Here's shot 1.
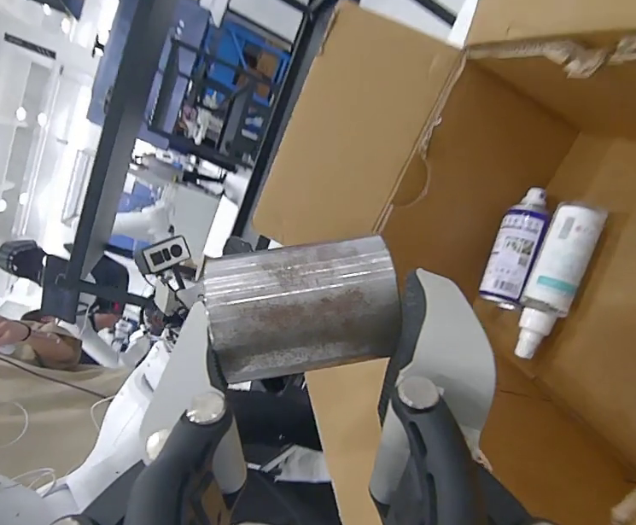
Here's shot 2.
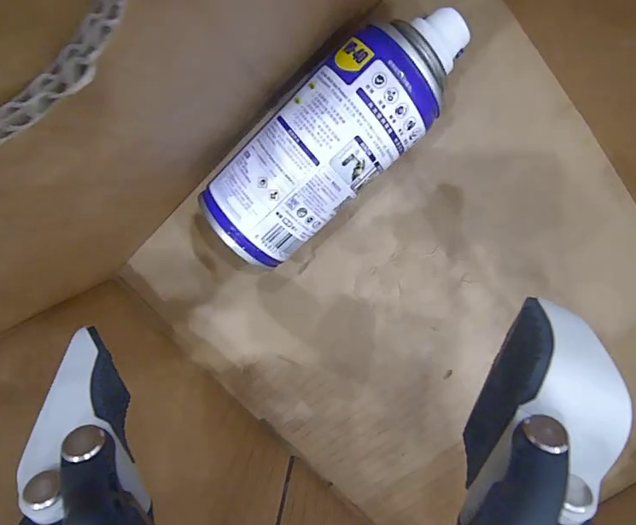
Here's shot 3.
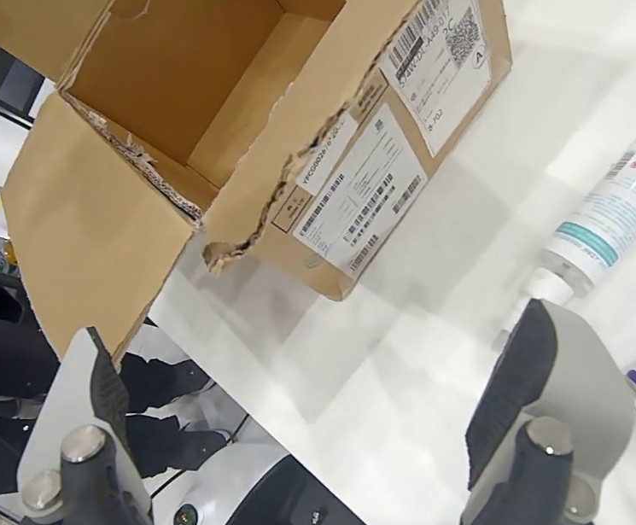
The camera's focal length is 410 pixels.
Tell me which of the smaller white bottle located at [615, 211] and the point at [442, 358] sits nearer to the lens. the smaller white bottle located at [615, 211]
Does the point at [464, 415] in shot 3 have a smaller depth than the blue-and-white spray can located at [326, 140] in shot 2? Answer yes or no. no
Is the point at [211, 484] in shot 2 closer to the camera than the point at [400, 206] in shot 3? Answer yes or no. yes
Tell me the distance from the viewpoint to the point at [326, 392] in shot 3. around 33.3 cm
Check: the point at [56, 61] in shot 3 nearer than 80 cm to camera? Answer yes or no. yes
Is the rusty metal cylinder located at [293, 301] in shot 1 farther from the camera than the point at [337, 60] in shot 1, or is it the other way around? the point at [337, 60] in shot 1
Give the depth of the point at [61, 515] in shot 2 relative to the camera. around 7.3 cm
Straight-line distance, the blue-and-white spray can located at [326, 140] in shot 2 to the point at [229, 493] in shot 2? around 16.4 cm
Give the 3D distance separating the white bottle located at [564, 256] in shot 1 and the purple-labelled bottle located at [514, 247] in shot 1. around 4.8 cm
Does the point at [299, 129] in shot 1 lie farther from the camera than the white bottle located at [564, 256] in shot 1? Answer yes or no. yes
